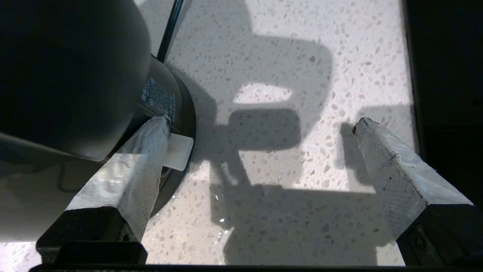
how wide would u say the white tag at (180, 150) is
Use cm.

1.1 cm

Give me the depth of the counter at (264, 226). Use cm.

14.3 cm

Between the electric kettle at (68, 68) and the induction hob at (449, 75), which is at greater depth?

the induction hob

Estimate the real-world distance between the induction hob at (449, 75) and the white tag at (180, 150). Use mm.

151 mm

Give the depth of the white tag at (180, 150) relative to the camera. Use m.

0.120 m

